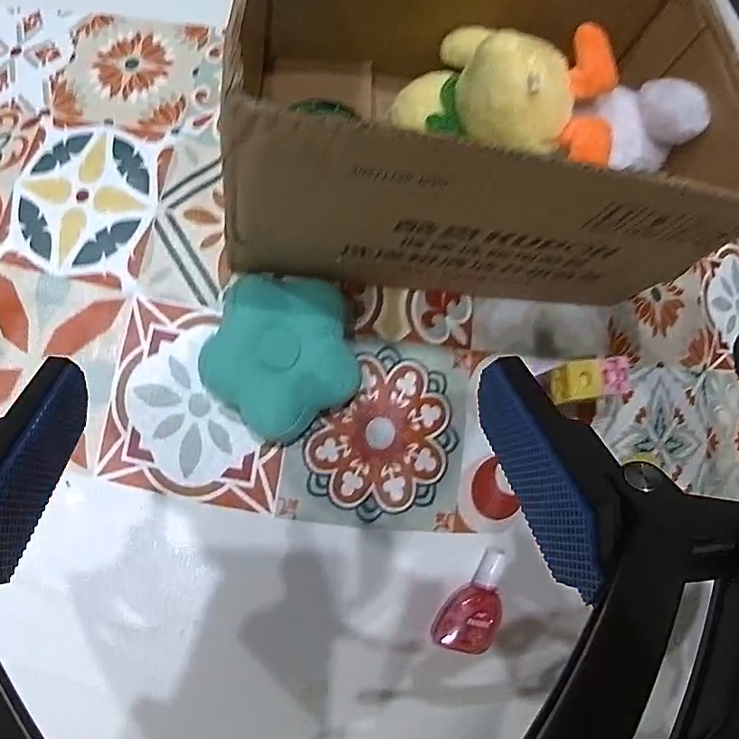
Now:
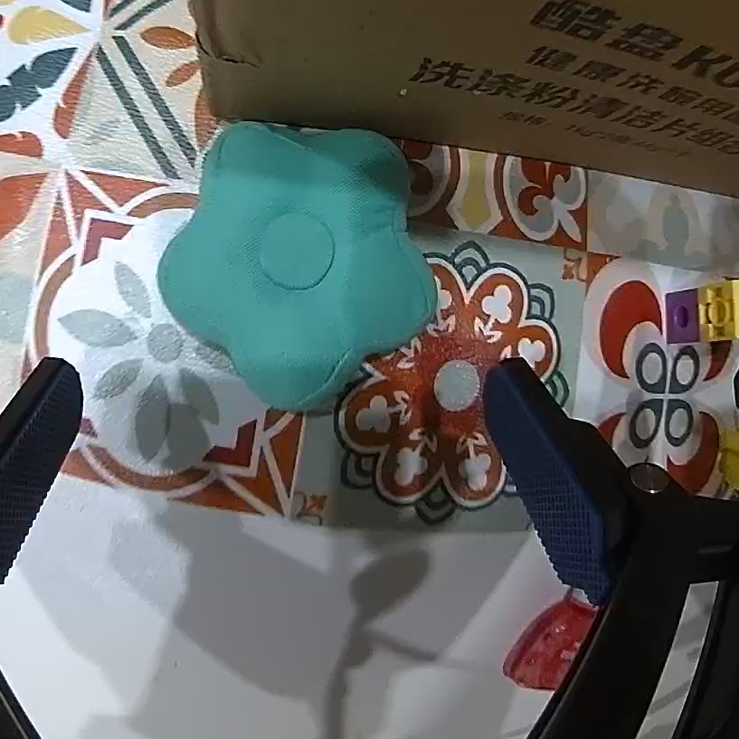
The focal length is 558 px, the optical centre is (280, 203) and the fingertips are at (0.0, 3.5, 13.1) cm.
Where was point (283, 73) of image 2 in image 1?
[271, 249]
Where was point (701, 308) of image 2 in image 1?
[553, 382]
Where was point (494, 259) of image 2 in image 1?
[404, 355]
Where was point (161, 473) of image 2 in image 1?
[194, 485]
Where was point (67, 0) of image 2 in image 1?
[132, 185]
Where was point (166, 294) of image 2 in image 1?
[201, 375]
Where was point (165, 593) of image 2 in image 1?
[197, 570]
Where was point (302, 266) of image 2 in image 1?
[282, 357]
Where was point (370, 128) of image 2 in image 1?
[322, 278]
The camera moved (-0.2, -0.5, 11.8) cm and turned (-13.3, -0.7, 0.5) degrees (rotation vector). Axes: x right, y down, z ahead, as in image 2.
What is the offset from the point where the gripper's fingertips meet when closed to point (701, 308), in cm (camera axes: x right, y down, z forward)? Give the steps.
Match in image 1: (553, 382)
Lens distortion: too large to triangulate
Estimated depth ≈ 15.3 cm
Right of the camera ≈ 14.8 cm
Down from the camera ≈ 3.7 cm
Offset = (right, down, depth) - fingertips = (14.8, 3.7, 15.3) - (0.0, 3.5, 13.1) = (14.8, 0.2, 2.2) cm
Is that point where the fingertips would close? no
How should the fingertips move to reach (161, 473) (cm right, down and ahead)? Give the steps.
Match in image 1: (194, 485)
Lens distortion: too large to triangulate
Estimated depth ≈ 15.4 cm
Right of the camera ≈ -3.7 cm
Down from the camera ≈ 8.3 cm
Offset = (right, down, depth) - fingertips = (-3.7, 8.3, 15.4) - (0.0, 3.5, 13.1) = (-3.7, 4.8, 2.3) cm
Is that point where the fingertips would close? no
